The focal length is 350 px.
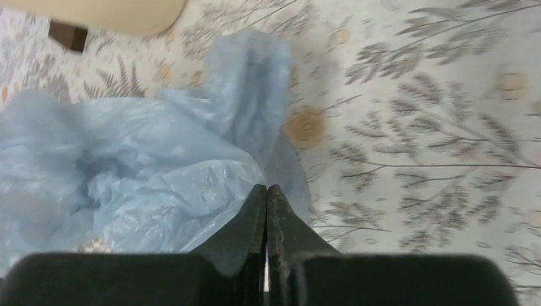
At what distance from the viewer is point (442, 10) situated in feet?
0.633

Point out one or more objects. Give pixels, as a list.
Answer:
- film [101,163]

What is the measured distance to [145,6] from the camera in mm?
277

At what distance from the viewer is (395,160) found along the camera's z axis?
0.209m

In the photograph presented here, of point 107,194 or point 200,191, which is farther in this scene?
point 107,194

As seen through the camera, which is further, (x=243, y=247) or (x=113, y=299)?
(x=243, y=247)

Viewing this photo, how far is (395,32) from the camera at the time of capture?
20.7 cm

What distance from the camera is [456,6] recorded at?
7.43 inches

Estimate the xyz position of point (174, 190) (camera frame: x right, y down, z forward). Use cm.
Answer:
(-5.1, 2.0, 18.4)

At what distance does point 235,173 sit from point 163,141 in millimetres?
47

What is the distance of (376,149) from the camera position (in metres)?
0.216

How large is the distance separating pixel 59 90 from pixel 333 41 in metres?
0.368

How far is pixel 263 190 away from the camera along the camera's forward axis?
0.139 meters

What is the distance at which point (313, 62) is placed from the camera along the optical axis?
0.780ft

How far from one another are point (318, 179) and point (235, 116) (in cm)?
7.8

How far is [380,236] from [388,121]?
0.071 m

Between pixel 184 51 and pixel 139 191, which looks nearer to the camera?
pixel 139 191

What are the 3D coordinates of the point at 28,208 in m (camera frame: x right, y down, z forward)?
(-0.143, 0.033, 0.205)
